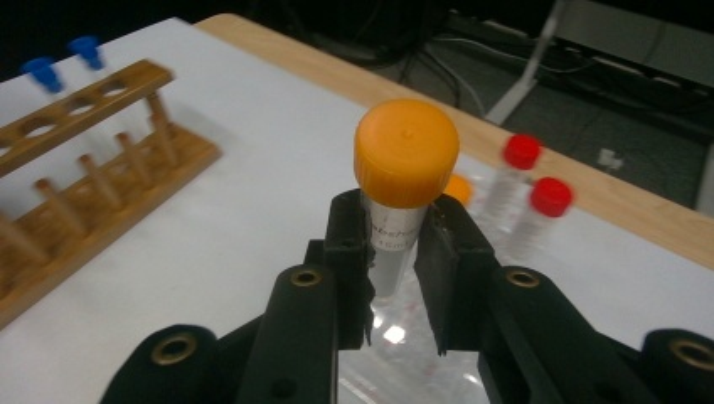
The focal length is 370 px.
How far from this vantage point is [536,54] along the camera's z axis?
4.827 ft

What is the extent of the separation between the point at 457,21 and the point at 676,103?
1090 mm

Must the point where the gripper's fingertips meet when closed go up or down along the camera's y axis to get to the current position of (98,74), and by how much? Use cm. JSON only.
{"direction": "up", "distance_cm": 10.6}

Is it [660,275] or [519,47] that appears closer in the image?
[660,275]

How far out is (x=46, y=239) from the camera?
280 mm

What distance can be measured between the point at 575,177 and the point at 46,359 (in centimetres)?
49.7

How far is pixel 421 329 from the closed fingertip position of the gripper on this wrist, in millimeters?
175

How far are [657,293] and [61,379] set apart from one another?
44.2cm

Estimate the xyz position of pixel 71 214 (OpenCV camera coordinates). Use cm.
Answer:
(-20.7, 1.0, 26.4)

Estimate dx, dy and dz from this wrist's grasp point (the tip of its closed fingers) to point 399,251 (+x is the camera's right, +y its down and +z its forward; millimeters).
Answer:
(2, 7, -17)

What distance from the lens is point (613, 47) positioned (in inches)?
53.36

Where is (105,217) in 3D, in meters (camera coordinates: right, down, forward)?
(-0.205, 0.014, 0.296)

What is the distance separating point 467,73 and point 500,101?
0.906ft

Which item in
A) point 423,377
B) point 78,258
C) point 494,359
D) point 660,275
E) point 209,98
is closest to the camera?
point 494,359

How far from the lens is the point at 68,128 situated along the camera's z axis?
0.26 metres

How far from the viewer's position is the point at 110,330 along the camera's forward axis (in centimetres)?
25.4

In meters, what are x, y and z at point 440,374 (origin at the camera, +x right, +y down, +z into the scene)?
(0.056, 0.115, 0.243)

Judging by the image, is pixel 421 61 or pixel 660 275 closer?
pixel 660 275

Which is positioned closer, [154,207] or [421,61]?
[154,207]

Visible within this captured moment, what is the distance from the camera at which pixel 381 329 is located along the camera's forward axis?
0.26 meters

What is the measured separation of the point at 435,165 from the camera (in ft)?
0.20

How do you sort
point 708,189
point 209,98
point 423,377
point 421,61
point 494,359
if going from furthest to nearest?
point 421,61 → point 708,189 → point 209,98 → point 423,377 → point 494,359

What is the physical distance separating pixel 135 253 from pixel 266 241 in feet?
0.34

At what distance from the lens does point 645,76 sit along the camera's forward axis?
1718 mm

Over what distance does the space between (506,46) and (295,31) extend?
1061mm

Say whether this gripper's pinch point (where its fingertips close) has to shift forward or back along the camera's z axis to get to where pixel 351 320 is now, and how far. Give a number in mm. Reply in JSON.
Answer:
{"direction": "back", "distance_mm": 33}

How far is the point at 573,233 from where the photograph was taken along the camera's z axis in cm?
33.4
